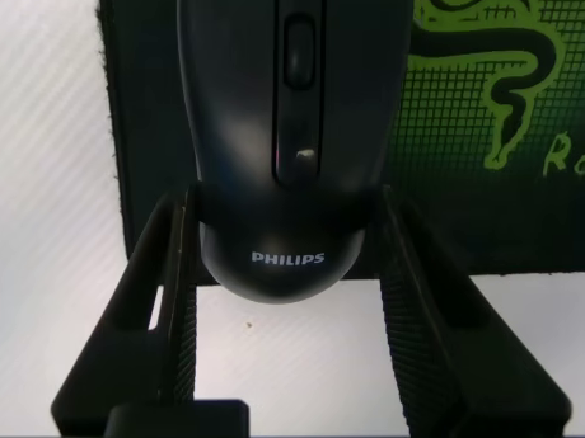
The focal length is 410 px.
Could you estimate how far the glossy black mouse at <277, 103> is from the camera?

approx. 9.9 centimeters

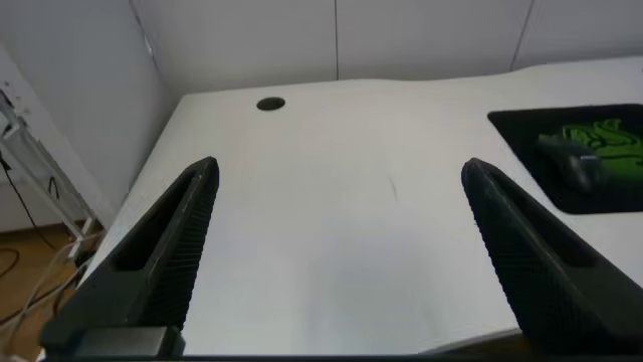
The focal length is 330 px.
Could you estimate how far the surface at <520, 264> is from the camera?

approx. 8.7 centimeters

